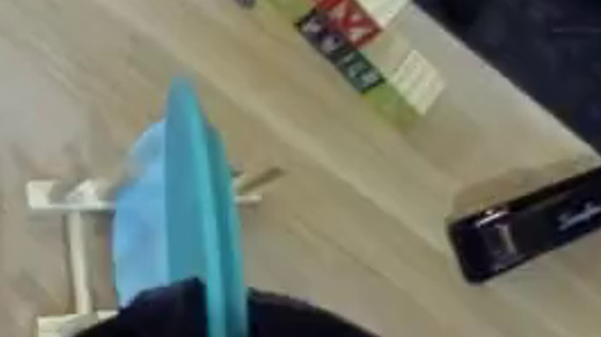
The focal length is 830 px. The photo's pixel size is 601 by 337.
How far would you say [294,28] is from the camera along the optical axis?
20.06 inches

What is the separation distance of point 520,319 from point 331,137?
17.2cm

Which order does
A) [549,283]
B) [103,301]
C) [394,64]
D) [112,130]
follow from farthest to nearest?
[549,283] > [394,64] > [112,130] > [103,301]

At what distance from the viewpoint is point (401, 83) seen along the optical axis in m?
0.501

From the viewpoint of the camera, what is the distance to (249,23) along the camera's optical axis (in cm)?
49.6

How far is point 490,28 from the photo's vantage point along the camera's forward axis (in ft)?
5.903

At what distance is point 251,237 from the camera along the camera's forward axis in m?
0.465

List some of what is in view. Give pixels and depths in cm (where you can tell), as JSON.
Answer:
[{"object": "rack", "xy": [76, 260], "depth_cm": 40.6}, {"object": "black stapler", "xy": [549, 212], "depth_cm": 49.0}, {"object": "light blue plate", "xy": [146, 212]}, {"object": "teal plate", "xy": [217, 294]}]

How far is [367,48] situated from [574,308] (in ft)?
0.745

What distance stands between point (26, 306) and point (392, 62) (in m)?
0.251

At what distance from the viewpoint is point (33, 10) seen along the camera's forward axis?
436mm

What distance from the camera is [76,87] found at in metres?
0.437

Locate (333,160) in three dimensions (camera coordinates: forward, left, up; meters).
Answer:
(0.502, -0.019, 0.004)

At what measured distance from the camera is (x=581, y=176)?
0.577m

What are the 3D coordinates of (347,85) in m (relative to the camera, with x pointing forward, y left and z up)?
(0.520, -0.027, 0.050)

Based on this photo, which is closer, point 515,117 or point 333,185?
point 333,185

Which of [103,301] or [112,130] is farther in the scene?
[112,130]

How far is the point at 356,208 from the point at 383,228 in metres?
0.022
